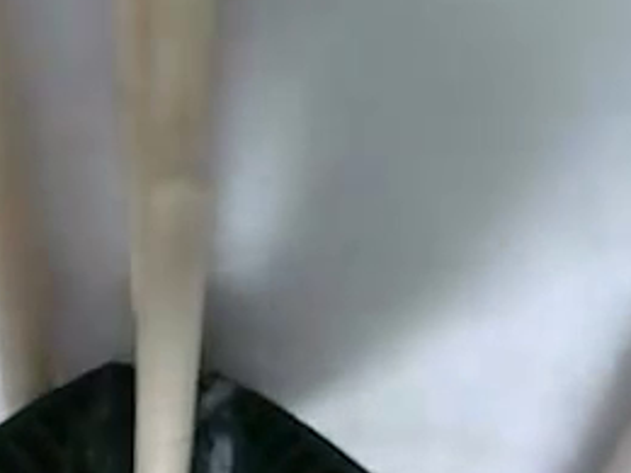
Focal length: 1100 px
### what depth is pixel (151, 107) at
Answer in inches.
about 4.3 in

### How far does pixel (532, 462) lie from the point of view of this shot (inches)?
about 5.3 in

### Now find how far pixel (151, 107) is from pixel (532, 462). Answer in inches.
about 2.4 in

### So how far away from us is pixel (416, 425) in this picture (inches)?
about 5.1 in

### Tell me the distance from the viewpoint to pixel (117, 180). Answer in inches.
about 4.5 in

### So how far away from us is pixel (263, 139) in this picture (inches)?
about 4.4 in

